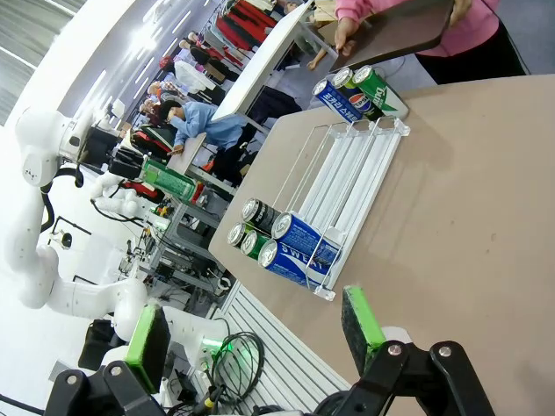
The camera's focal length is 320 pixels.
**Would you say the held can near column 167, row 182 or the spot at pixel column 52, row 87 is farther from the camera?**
the spot at pixel column 52, row 87

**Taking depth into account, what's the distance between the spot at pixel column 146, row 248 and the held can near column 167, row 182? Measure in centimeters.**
239.5 cm

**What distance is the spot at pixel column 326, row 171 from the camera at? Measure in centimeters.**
77.6 cm

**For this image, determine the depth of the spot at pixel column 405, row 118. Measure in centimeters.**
63.3 cm

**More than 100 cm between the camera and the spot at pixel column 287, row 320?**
no

